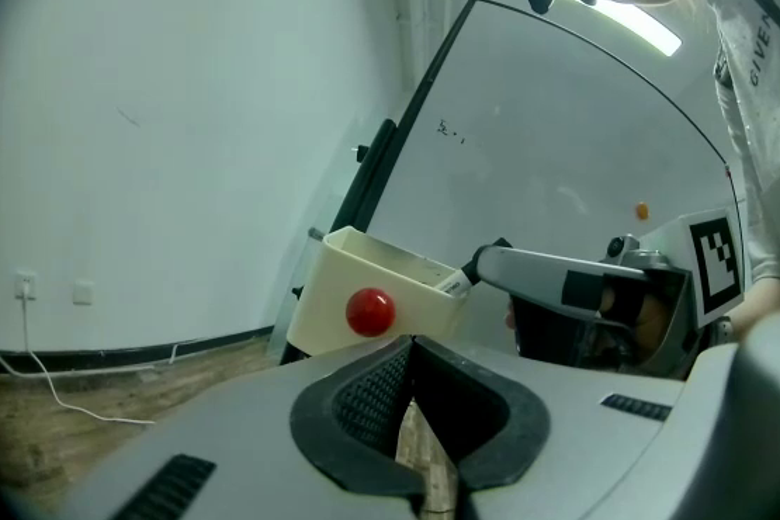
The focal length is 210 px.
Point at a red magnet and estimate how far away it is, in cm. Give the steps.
Position in the image: (370, 312)
Edges: (346, 312), (395, 312)
Apparent size = 395 - 346 = 49 px
Physical size ~ 3.0 cm
Distance from the camera = focal length * physical size / apparent size = 210 * 3.0 / 49 = 12.9 cm
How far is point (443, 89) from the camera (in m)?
0.309
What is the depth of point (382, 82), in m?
2.010
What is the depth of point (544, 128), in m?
0.303
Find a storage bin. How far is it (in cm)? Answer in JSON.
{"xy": [329, 293], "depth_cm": 14.2}
